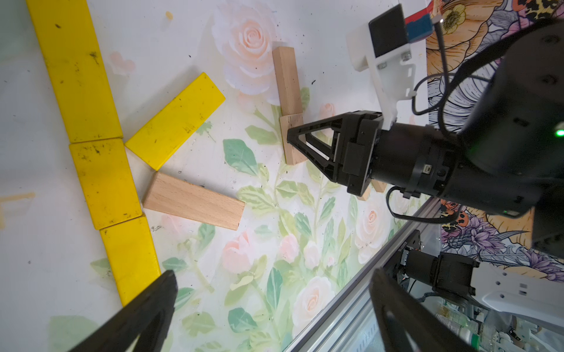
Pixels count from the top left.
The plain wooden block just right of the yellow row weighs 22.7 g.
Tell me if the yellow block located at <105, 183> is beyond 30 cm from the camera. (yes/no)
no
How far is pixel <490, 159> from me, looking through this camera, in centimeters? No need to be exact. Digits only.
13
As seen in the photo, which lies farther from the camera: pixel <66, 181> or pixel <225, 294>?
pixel <225, 294>
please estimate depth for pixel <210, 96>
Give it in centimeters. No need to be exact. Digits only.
19
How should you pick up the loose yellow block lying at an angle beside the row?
Grip it gently across its narrow sides and lift straight up so you don't bump the neighbouring blocks.
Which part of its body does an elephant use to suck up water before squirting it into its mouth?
An elephant uses its trunk to suck up water.
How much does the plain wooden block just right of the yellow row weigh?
22.7 g
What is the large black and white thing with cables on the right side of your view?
A robot arm with a gripper
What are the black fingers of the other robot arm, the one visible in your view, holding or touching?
They appear to be at a plain wooden block near the top middle of the table.
